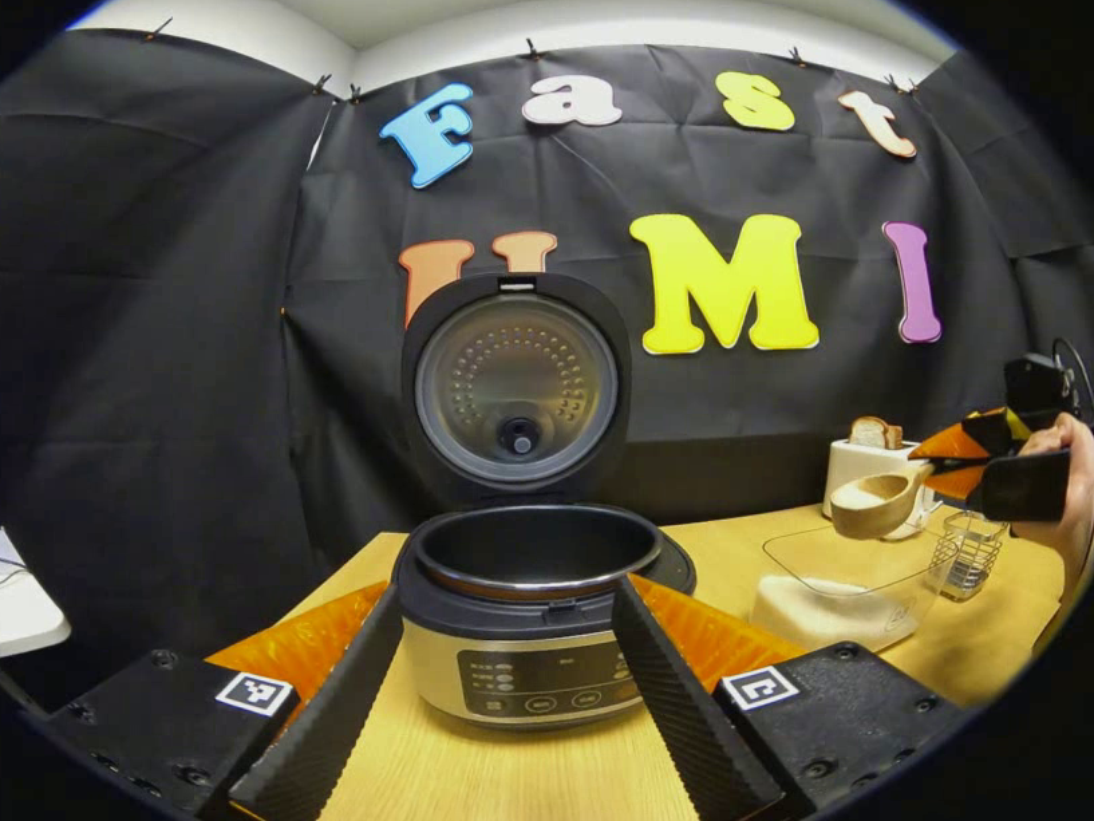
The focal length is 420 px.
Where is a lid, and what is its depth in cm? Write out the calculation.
Pixel: (512, 344)
Edge pixels: (405, 390), (627, 383)
Apparent size = √((627 − 405)² + (390 − 383)²) = 222 px
Physical size ≈ 20.5 cm
Depth = focal length × physical size ÷ apparent size = 420 × 20.5 ÷ 222 = 38.8 cm
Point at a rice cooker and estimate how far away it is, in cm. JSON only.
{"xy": [512, 565], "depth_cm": 38.1}
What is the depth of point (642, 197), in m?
0.66
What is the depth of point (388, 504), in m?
0.79
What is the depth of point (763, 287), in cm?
61.1
